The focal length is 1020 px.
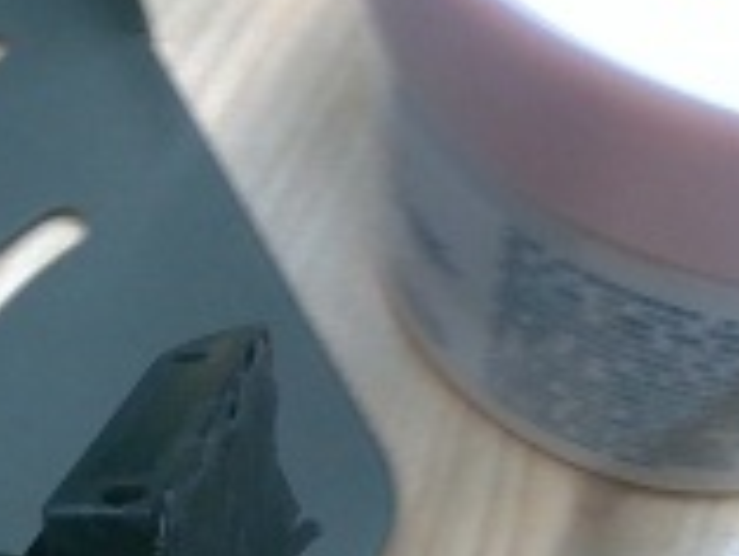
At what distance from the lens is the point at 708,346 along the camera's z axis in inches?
3.97

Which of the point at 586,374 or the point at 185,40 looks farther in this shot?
the point at 185,40

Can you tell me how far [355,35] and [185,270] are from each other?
0.055 m

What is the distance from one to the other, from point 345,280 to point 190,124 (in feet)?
0.124

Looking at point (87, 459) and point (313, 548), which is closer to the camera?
point (87, 459)

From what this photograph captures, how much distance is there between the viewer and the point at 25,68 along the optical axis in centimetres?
17.4

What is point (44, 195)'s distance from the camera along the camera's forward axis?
160 mm

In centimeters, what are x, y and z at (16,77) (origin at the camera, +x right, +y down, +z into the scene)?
(-5.7, -3.2, 17.3)

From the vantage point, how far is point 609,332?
10.5 centimetres

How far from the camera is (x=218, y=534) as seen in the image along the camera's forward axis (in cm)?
8.2

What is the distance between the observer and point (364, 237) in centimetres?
15.7

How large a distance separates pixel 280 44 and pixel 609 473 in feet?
0.306

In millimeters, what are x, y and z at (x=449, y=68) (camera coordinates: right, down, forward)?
(8, -19, 95)

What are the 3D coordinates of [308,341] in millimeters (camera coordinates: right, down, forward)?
(-8, 9, 144)

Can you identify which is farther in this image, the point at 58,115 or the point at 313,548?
the point at 58,115

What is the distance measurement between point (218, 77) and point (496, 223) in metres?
0.084

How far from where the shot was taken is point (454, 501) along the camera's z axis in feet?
0.434

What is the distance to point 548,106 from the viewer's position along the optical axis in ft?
0.288

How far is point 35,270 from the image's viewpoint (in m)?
0.152

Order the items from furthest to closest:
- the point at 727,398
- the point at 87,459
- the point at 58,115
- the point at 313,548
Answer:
the point at 58,115
the point at 313,548
the point at 727,398
the point at 87,459

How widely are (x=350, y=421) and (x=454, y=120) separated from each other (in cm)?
5.2

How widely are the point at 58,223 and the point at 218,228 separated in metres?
0.024

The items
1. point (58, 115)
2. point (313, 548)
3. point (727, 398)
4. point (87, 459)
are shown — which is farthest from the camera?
point (58, 115)
